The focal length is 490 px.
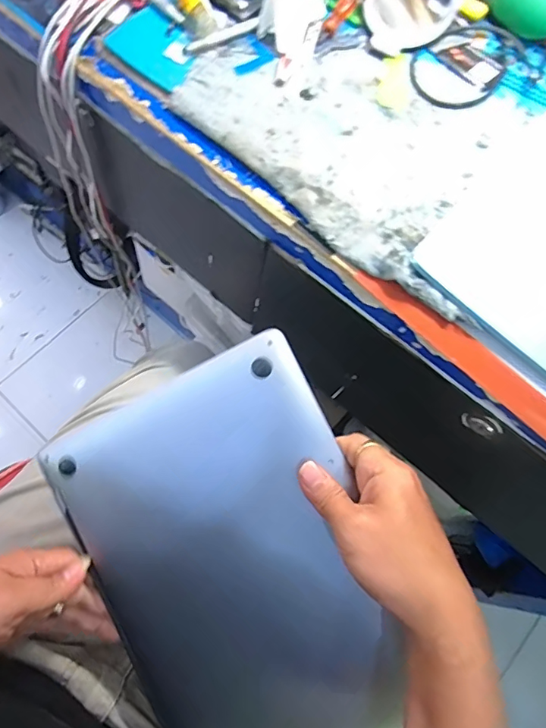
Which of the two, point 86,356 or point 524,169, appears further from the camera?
point 86,356

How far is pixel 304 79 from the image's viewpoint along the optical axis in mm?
429

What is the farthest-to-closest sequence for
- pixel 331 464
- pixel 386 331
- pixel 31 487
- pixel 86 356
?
pixel 86 356 → pixel 31 487 → pixel 386 331 → pixel 331 464

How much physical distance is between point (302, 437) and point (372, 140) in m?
0.254

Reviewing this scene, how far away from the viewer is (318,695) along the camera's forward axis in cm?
35.6

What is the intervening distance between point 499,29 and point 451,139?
0.133 metres

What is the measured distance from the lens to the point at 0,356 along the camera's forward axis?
1.136m

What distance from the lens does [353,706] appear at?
1.145 ft

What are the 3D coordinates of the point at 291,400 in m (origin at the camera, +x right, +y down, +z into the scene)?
(0.013, 0.027, 0.355)

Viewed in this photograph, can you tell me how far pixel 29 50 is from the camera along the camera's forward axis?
463 mm

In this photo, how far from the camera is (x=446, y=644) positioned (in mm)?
271

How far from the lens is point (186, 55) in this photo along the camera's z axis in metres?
0.427

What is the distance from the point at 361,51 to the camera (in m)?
0.448

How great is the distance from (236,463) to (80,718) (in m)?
0.234

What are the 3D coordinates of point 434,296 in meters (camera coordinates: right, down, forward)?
(0.115, -0.049, 0.364)

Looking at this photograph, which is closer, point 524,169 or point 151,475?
point 151,475

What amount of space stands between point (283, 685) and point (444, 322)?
294mm

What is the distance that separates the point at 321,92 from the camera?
429 mm

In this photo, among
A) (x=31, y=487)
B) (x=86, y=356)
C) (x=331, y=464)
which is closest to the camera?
(x=331, y=464)

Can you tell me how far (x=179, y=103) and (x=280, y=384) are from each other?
255mm

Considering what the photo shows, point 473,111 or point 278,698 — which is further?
point 473,111

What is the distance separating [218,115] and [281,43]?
0.096m

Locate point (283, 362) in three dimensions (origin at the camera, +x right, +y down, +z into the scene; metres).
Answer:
(0.007, -0.001, 0.353)
